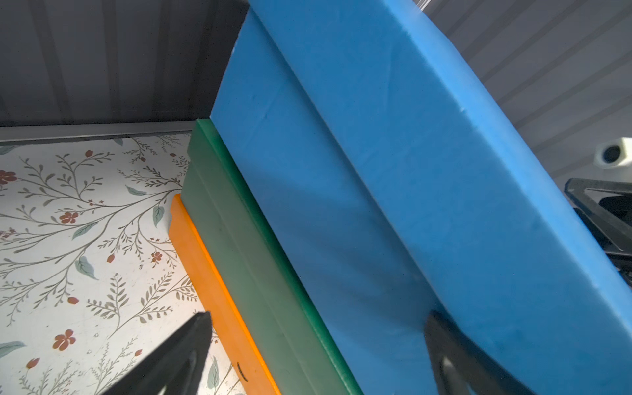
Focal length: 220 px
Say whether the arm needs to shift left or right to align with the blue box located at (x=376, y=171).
Right.
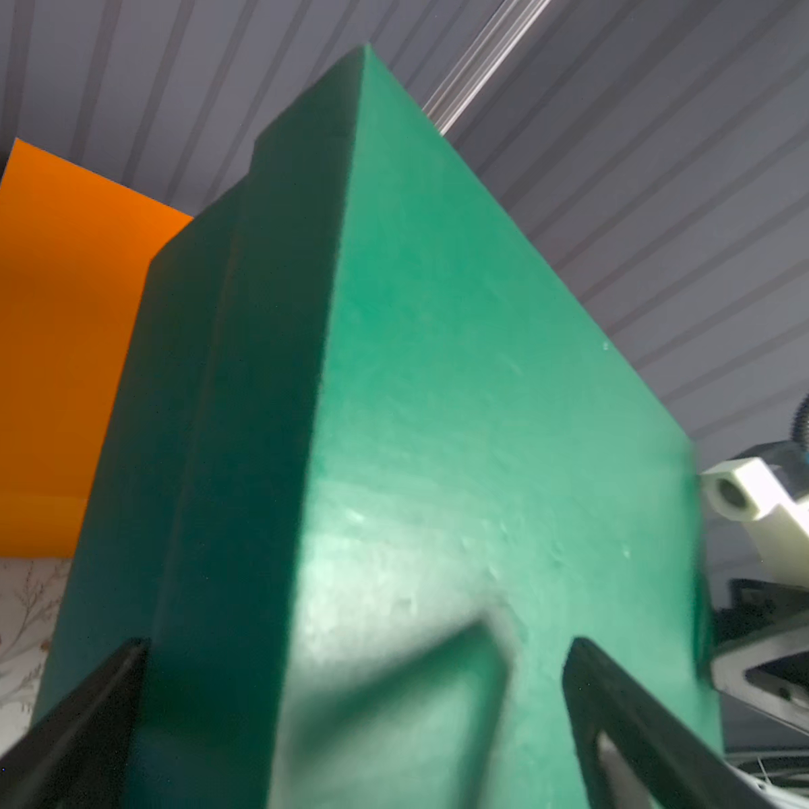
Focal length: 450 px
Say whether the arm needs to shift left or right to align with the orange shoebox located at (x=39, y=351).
Left.
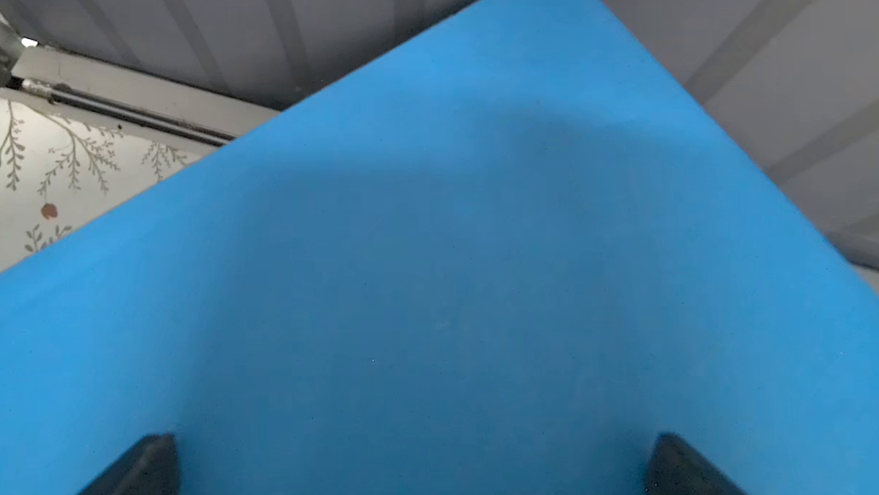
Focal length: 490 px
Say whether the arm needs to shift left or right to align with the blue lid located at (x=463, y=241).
Right.
